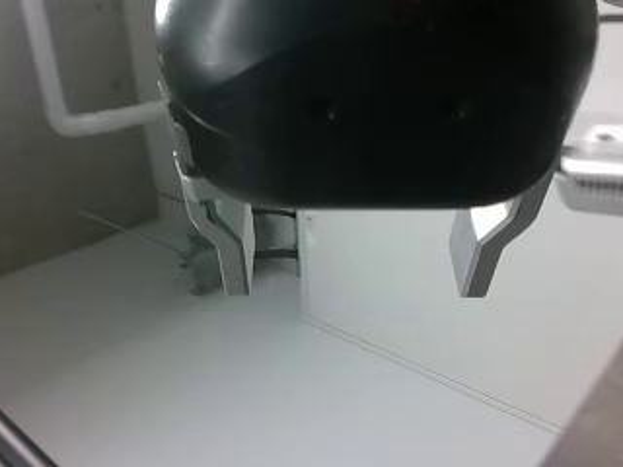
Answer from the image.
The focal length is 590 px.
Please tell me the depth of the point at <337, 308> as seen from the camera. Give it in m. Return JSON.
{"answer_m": 1.786}
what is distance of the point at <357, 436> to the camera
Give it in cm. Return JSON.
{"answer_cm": 143.4}
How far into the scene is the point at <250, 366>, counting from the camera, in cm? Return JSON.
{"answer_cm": 169.9}
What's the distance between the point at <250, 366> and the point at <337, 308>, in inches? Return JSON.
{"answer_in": 12.3}
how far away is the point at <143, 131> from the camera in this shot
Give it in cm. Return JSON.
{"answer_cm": 258.0}
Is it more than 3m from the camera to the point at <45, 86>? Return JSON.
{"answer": false}
